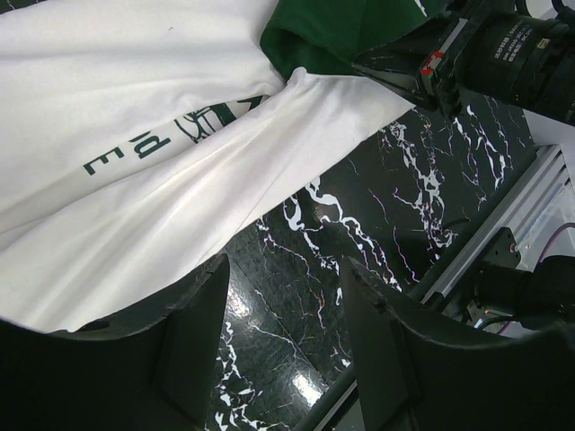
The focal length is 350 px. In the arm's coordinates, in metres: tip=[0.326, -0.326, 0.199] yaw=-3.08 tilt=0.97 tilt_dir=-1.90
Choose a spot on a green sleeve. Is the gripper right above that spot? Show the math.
Green sleeve: pixel (316, 35)
Spot straight below the gripper: (186, 240)
Gap right in the image ≈ 0.110 m
Gap up in the image ≈ 0.194 m
Image right, in the arm's axes = (cos(yaw), sin(yaw)) = (cos(-3.08), sin(-3.08)) = (-0.998, -0.062)
Image up, in the arm's axes = (-sin(yaw), cos(yaw)) = (0.062, -0.998)
Move = gap right · image right + gap up · image up = 0.110 · (-0.998, -0.062) + 0.194 · (0.062, -0.998) = (-0.098, -0.200) m
Target = tip + move = (0.326, -0.326) + (-0.098, -0.200) = (0.228, -0.526) m
Length of the move = √((-0.098)² + (-0.200)²) = 0.223 m
Lined up (within 0.02 m)? 0.223 ≥ 0.02, so no
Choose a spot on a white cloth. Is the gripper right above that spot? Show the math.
White cloth: pixel (101, 72)
Spot straight below the gripper: (186, 240)
Gap right in the image ≈ -0.068 m
Gap up in the image ≈ 0.132 m
Image right, in the arm's axes = (cos(yaw), sin(yaw)) = (cos(-3.08), sin(-3.08)) = (-0.998, -0.062)
Image up, in the arm's axes = (-sin(yaw), cos(yaw)) = (0.062, -0.998)
Move = gap right · image right + gap up · image up = -0.068 · (-0.998, -0.062) + 0.132 · (0.062, -0.998) = (0.076, -0.128) m
Target = tip + move = (0.326, -0.326) + (0.076, -0.128) = (0.402, -0.454) m
Length of the move = √(0.076² + (-0.128)²) = 0.149 m
Lined up (within 0.02 m)? 0.149 ≥ 0.02, so no
